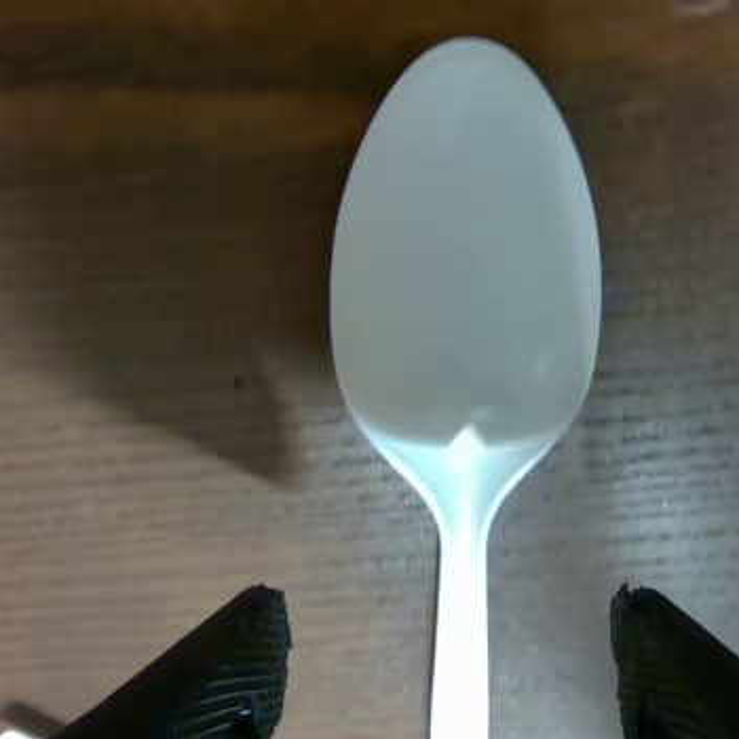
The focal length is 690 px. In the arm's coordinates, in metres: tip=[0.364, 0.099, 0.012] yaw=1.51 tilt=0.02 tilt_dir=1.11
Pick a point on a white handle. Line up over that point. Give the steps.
White handle: pixel (459, 729)
Spot straight below the gripper: (433, 534)
Error right in the image ≈ 0.006 m
Error up in the image ≈ -0.056 m
Image right, in the arm's axes = (cos(yaw), sin(yaw)) = (cos(1.51), sin(1.51)) = (0.061, 0.998)
Image up, in the arm's axes = (-sin(yaw), cos(yaw)) = (-0.998, 0.061)
Move = error right · image right + error up · image up = 0.006 · (0.061, 0.998) + (-0.056) · (-0.998, 0.061) = (0.056, 0.003) m
New position = tip + move = (0.364, 0.099) + (0.056, 0.003) = (0.420, 0.102) m
Length of the move = √(0.056² + 0.003²) = 0.056 m
Already lined up (within 0.02 m)? 0.056 ≥ 0.02, so no
